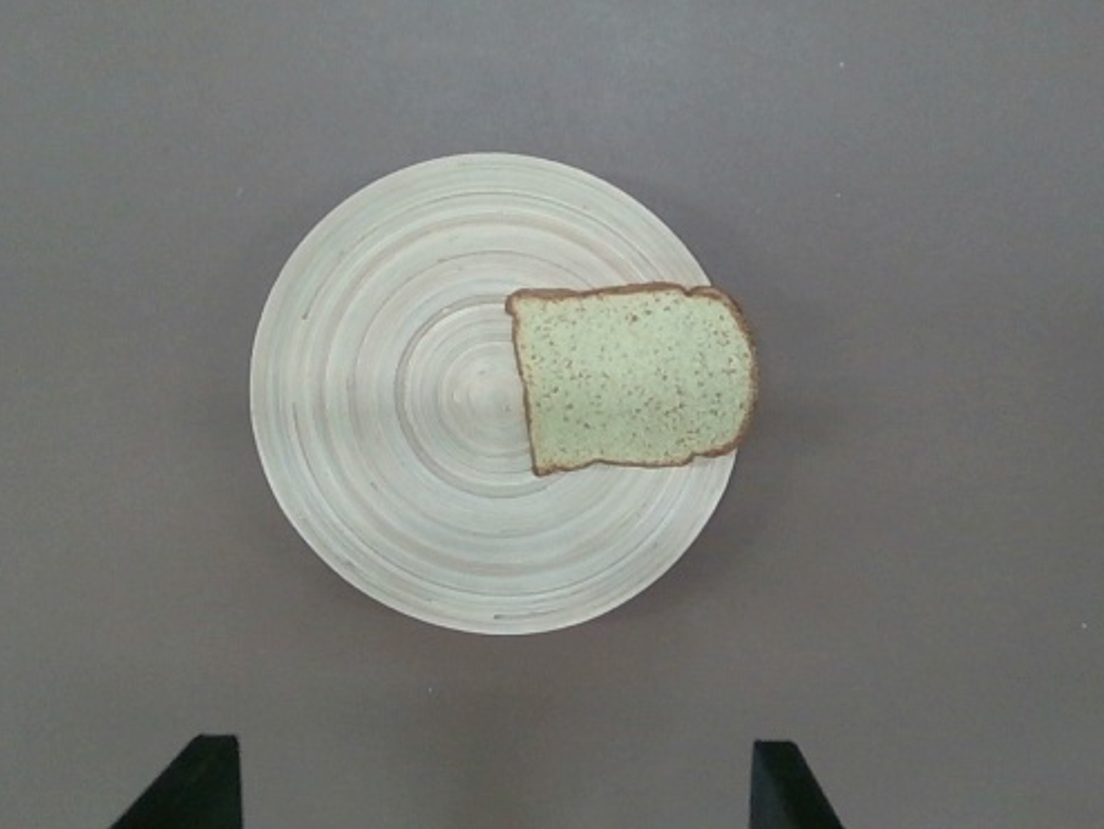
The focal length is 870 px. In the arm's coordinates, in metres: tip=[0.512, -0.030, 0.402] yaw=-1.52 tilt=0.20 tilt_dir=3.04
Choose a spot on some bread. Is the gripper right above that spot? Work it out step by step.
Bread: at (640, 374)
Going straight down, the gripper lands at: (554, 361)
Offset right in the picture ~ 0.051 m
Offset up in the picture ~ -0.006 m
Picture right, in the arm's axes = (cos(yaw), sin(yaw)) = (cos(-1.52), sin(-1.52)) = (0.051, -0.999)
Picture up, in the arm's axes = (-sin(yaw), cos(yaw)) = (0.999, 0.051)
Move = offset right * picture right + offset up * picture up = 0.051 * (0.051, -0.999) + (-0.006) * (0.999, 0.051) = (-0.003, -0.051) m
Goal = tip + move = (0.512, -0.030) + (-0.003, -0.051) = (0.509, -0.081) m
Distance to move = sqrt((-0.003)**2 + (-0.051)**2) = 0.051 m
Lined up (within 0.02 m)? 0.051 >= 0.02, so no
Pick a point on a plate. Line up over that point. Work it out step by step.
Plate: at (385, 387)
Going straight down, the gripper lands at: (554, 361)
Offset right in the picture ~ -0.108 m
Offset up in the picture ~ -0.019 m
Picture right, in the arm's axes = (cos(yaw), sin(yaw)) = (cos(-1.52), sin(-1.52)) = (0.051, -0.999)
Picture up, in the arm's axes = (-sin(yaw), cos(yaw)) = (0.999, 0.051)
Move = offset right * picture right + offset up * picture up = -0.108 * (0.051, -0.999) + (-0.019) * (0.999, 0.051) = (-0.024, 0.107) m
Goal = tip + move = (0.512, -0.030) + (-0.024, 0.107) = (0.488, 0.077) m
Distance to move = sqrt((-0.024)**2 + 0.107**2) = 0.110 m
Already lined up (within 0.02 m)? 0.110 >= 0.02, so no
